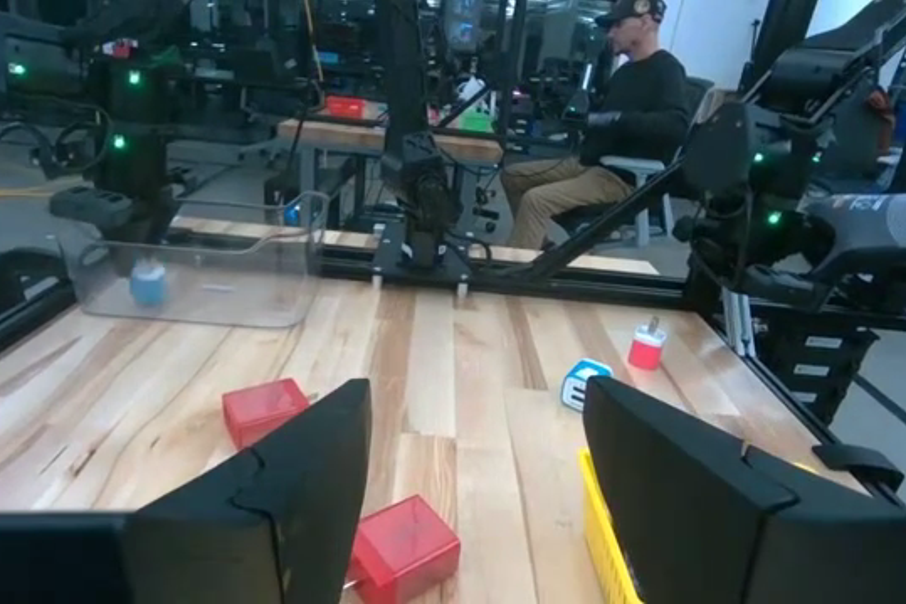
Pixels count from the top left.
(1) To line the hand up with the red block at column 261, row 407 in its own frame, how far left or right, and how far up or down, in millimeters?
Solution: You'd move 140 millimeters to the left and 152 millimeters down.
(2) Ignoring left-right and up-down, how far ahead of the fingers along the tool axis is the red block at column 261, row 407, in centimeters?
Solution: I'd say 25.6 centimeters.
